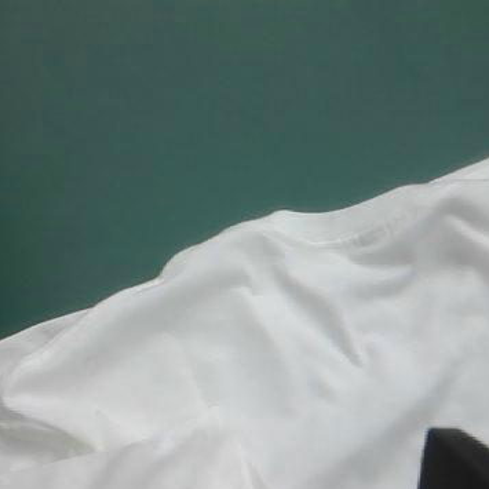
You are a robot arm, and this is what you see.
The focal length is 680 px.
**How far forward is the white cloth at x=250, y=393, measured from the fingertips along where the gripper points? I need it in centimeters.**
23 cm

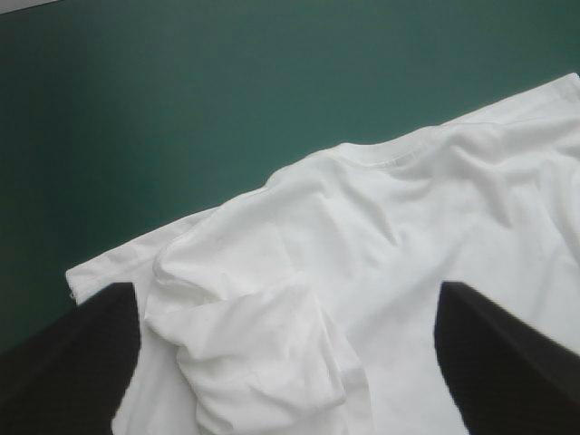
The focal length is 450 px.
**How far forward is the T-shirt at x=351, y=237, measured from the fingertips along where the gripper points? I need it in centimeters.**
24 cm

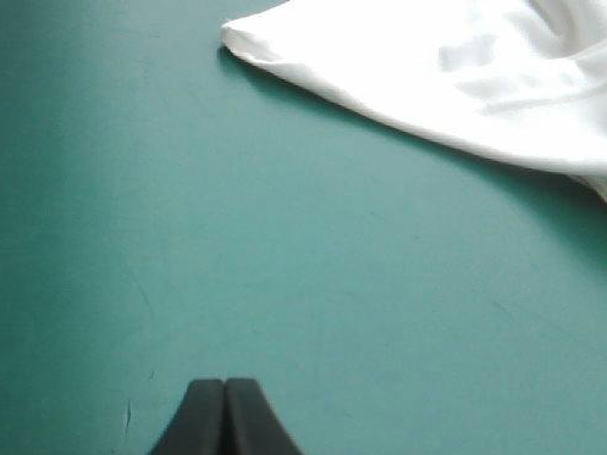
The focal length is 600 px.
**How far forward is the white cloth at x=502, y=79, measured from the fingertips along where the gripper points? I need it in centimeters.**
21 cm

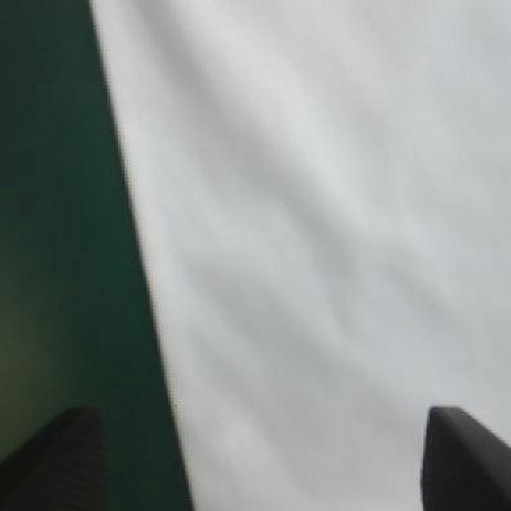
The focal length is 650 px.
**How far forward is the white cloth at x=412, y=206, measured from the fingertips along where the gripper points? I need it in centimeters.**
11 cm

